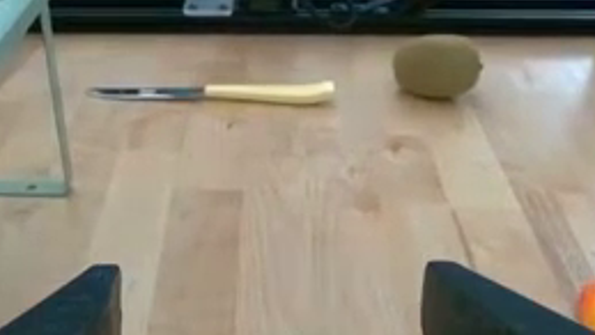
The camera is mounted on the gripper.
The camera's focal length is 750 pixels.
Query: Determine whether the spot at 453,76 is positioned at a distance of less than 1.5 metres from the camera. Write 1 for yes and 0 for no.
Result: 1
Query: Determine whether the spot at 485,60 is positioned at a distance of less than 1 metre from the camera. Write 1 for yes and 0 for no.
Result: 1
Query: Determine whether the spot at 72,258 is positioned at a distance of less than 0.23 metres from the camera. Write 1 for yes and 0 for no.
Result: 0
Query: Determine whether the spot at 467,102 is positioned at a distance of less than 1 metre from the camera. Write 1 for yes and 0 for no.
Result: 1
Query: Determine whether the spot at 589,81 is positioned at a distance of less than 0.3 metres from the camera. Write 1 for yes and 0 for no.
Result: 0
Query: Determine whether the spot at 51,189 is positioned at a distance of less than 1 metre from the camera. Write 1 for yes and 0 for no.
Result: 1
